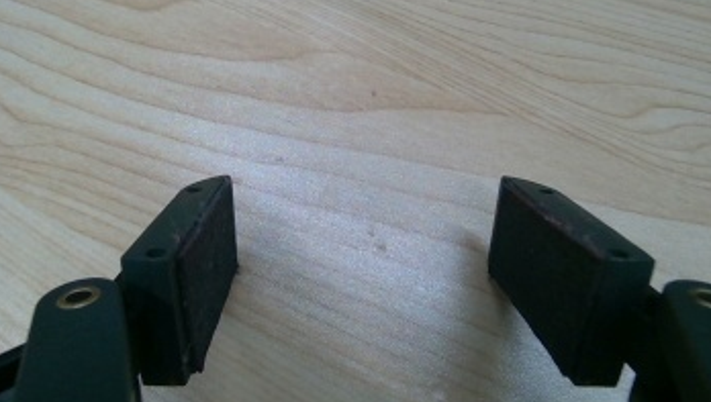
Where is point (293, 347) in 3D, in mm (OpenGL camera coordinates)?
(-14, -33, -99)

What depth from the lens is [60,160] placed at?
0.385 ft

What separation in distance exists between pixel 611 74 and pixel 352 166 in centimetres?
9.0

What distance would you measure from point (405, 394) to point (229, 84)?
9.8cm

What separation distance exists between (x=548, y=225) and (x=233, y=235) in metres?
0.063

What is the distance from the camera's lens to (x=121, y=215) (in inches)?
4.37

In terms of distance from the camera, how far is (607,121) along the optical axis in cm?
13.5

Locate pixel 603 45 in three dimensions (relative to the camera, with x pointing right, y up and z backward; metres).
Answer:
(0.081, 0.051, -0.149)

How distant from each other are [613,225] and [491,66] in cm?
5.9

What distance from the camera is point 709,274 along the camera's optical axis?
115 millimetres

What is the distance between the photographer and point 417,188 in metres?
0.120

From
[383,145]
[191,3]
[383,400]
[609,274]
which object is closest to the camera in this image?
[609,274]

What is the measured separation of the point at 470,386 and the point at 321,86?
0.297 ft

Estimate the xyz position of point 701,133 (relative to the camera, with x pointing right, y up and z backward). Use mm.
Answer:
(101, 20, -135)

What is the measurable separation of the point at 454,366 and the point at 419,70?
0.087 m

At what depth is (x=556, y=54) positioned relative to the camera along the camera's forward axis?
0.481 ft

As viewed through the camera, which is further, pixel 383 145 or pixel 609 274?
pixel 383 145

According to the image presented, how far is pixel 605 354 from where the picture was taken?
0.239ft

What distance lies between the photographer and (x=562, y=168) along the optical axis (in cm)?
12.6

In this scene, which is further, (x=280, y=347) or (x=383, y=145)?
(x=383, y=145)

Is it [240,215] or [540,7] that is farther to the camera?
[540,7]

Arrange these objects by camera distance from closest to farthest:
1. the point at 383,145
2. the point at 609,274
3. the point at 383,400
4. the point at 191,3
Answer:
1. the point at 609,274
2. the point at 383,400
3. the point at 383,145
4. the point at 191,3

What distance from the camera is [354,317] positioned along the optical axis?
0.338ft
